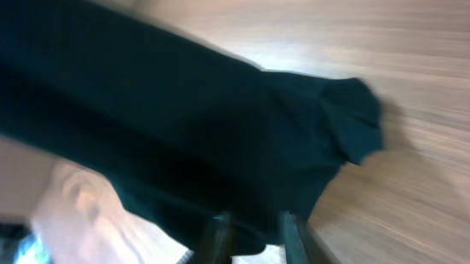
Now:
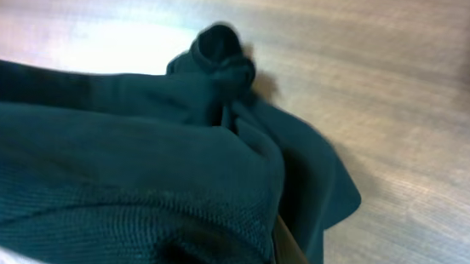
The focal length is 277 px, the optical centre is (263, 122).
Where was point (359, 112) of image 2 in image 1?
[440, 171]
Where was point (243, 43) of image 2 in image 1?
hidden
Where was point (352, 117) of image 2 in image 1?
[433, 175]
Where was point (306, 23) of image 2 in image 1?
[387, 85]
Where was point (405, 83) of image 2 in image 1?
out of view
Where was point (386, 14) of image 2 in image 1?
[469, 75]
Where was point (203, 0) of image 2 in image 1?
[298, 66]
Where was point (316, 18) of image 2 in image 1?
[397, 80]
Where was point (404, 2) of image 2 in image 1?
out of view
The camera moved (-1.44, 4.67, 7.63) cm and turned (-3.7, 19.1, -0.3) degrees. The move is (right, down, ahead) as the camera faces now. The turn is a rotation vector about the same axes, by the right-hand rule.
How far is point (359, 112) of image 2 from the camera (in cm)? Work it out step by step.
Same point in image 1: (440, 171)
Lens distortion: small
Corrected for the turn = (440, 171) rotated by (3.7, -19.1, 0.3) degrees = (328, 148)
Parallax in y = 148 − 112 = 36 px
Pixels from centre = 148 − 122 = 26 px
Depth = (focal length × move down − pixels from centre × move ahead) ÷ parallax = (277 × 4.67 − 26 × 7.63) ÷ 36 = (1293.59 − 198.38) ÷ 36 = 1095.21 ÷ 36 = 30.4 cm
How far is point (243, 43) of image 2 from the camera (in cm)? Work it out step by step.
Same point in image 1: hidden, so can't triangulate
Depth by eye ≈ 36.3 cm
